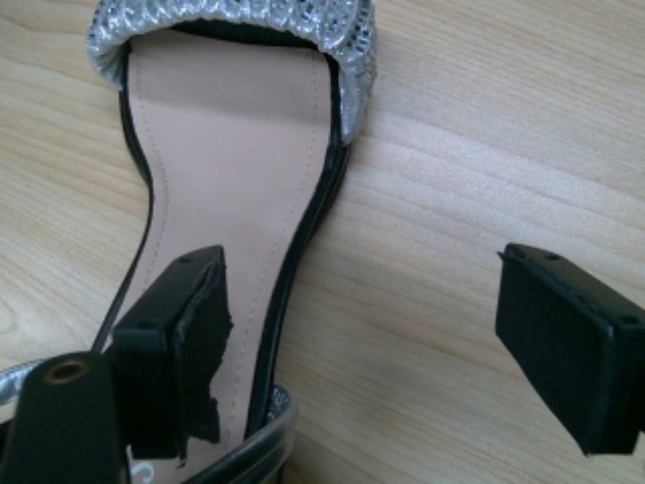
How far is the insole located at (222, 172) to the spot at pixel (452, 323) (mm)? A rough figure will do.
93
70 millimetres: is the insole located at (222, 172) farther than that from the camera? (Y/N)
Y.
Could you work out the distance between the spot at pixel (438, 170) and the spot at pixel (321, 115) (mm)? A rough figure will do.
47
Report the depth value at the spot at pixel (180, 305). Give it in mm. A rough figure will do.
71
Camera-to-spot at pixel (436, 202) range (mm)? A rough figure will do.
157
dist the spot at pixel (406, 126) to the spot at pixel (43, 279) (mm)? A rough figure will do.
148
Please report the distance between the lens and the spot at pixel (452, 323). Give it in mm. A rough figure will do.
149
